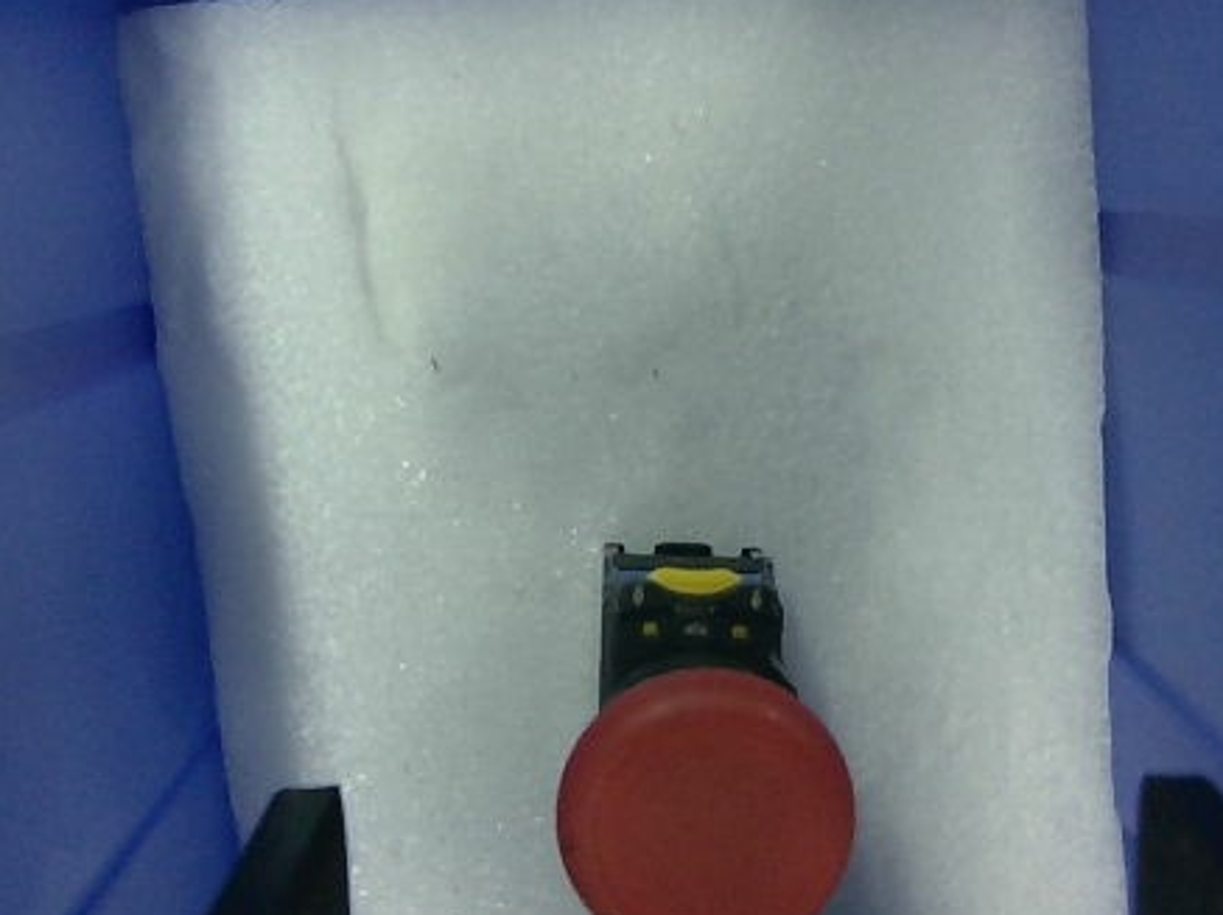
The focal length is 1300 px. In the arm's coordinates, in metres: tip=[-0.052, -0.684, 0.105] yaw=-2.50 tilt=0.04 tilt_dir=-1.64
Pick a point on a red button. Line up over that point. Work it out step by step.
Red button: pixel (706, 798)
Where the gripper would land: (728, 796)
Gap right in the picture ~ -0.002 m
Gap up in the picture ~ 0.000 m
Picture right, in the arm's axes = (cos(yaw), sin(yaw)) = (cos(-2.50), sin(-2.50)) = (-0.801, -0.598)
Picture up, in the arm's axes = (-sin(yaw), cos(yaw)) = (0.598, -0.801)
Move = gap right * picture right + gap up * picture up = -0.002 * (-0.801, -0.598) + 0.000 * (0.598, -0.801) = (0.002, 0.001) m
Goal = tip + move = (-0.052, -0.684) + (0.002, 0.001) = (-0.050, -0.683) m
Length of the move = sqrt(0.002**2 + 0.001**2) = 0.002 m
Lined up before the move (within 0.02 m)? 0.002 < 0.02, so yes
